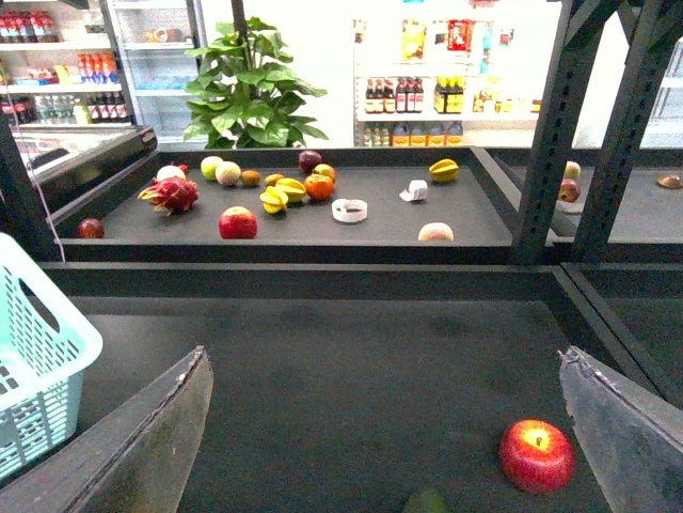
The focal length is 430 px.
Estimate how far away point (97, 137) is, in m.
1.502
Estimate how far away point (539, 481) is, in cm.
47.9
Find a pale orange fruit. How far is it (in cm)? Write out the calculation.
Location: (435, 231)
Endpoints: (419, 231), (451, 231)
Span in pixels = 451 − 419 = 32 px
True span ≈ 7.3 cm
Depth = focal length × true span / span in pixels = 430 × 7.3 / 32 = 98.1 cm
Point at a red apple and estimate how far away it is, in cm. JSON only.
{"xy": [537, 455], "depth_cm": 48.4}
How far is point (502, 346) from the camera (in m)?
0.722
